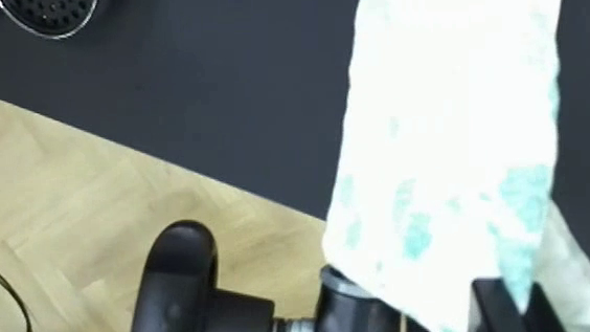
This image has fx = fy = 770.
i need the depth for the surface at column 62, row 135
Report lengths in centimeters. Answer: 165.6 centimeters
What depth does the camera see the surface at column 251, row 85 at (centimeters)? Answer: 51.8 centimeters
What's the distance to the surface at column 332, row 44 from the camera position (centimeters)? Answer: 48.1 centimeters
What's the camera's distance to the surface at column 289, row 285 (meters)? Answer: 1.554 meters
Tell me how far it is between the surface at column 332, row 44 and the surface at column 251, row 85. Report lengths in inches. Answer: 2.6 inches
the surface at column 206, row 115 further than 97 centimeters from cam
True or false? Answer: false
